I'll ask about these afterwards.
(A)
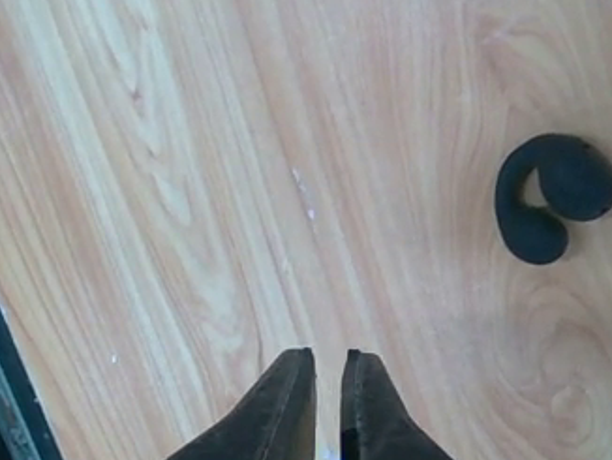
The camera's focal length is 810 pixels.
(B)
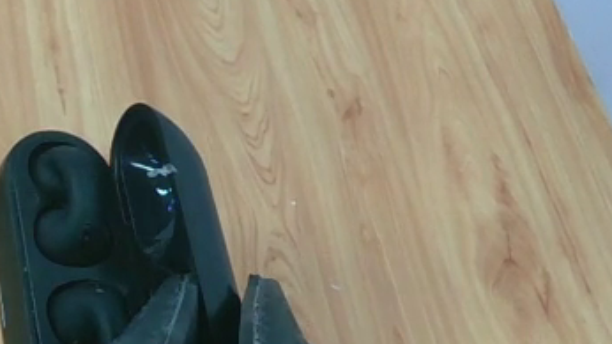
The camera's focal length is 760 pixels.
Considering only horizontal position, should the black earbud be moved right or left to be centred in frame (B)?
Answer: Right.
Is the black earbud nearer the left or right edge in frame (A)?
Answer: Right.
